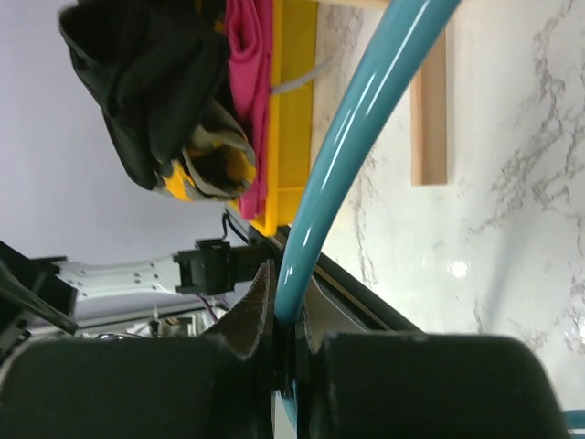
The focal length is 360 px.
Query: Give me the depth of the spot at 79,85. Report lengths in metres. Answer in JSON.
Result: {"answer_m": 0.690}
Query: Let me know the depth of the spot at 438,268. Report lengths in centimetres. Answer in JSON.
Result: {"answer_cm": 28.3}
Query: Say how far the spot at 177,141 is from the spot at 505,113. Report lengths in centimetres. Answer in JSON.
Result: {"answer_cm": 29.5}
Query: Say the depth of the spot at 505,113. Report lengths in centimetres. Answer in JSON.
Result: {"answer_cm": 22.3}
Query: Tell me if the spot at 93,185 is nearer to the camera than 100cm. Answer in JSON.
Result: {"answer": true}
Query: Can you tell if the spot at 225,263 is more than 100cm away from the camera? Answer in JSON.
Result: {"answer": false}
